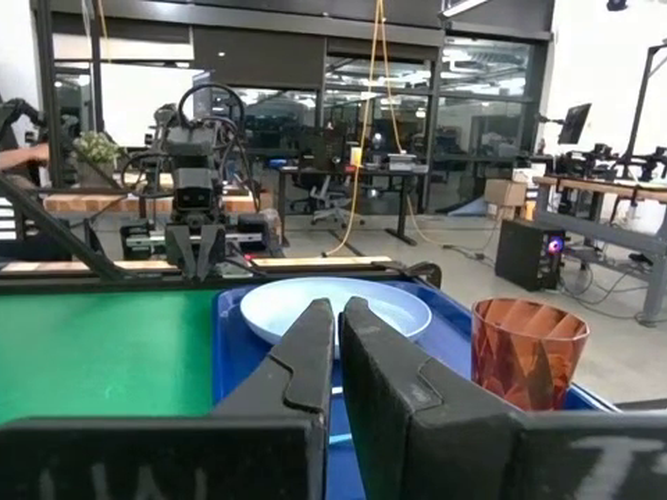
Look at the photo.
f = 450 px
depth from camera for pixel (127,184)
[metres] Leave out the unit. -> 1.769
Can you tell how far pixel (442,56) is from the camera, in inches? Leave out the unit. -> 196.7
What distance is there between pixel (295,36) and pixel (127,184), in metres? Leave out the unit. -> 3.246
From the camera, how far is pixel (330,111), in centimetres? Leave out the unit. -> 472.0
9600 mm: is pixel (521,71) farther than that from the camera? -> No.
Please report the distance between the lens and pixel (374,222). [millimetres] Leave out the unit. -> 4827
